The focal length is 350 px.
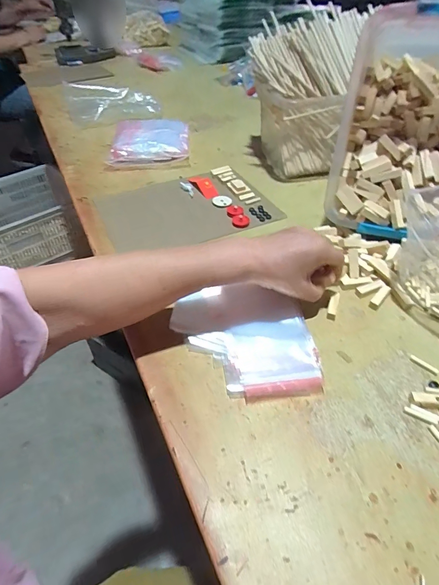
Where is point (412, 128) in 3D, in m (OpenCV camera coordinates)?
(0.275, -0.235, 0.500)

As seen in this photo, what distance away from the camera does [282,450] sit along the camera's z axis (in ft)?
1.042

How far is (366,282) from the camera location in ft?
1.511

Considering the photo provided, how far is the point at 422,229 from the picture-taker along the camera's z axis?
0.479 meters

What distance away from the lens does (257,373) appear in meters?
0.364

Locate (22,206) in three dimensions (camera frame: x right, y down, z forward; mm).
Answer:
(-926, -406, 1646)

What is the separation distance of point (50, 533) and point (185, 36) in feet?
5.879

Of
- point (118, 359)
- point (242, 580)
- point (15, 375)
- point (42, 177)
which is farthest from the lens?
point (42, 177)

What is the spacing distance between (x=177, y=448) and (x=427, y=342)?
302 millimetres

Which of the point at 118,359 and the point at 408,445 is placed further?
the point at 118,359

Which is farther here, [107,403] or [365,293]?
[107,403]

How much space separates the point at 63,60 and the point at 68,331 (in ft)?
4.793

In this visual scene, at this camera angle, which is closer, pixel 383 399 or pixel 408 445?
pixel 408 445

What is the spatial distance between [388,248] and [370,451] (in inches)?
11.03

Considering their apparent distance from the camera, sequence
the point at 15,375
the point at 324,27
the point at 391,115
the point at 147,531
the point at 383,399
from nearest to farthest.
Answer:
the point at 15,375
the point at 383,399
the point at 391,115
the point at 324,27
the point at 147,531

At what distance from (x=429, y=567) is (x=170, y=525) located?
0.765m

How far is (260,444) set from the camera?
321 mm

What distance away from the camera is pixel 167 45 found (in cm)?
163.6

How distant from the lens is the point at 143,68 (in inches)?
51.43

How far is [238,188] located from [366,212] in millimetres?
232

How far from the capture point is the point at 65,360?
1213 mm

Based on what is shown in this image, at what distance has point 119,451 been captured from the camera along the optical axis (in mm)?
1035

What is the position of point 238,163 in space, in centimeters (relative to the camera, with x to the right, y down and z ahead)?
(4.1, -27.5, 74.8)
